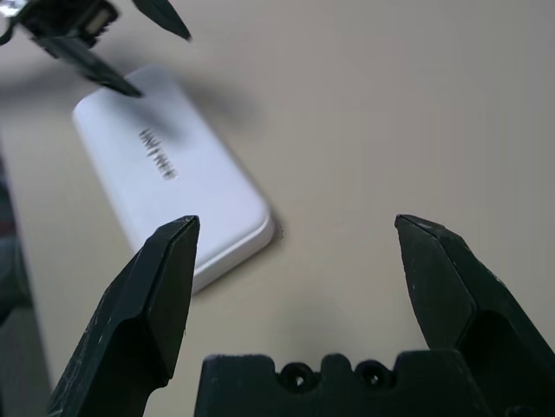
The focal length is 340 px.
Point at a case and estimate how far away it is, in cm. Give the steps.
Location: (173, 165)
Edge pixels: (115, 212), (221, 140)
Span in pixels = sqrt((221 - 115)^2 + (212 - 140)^2) = 128 px
Actual span ≈ 9.6 cm
Depth = focal length * actual span / span in pixels = 340 * 9.6 / 128 = 25.5 cm
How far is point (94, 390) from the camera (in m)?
0.063
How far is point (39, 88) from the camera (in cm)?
34.4
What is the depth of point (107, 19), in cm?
25.2
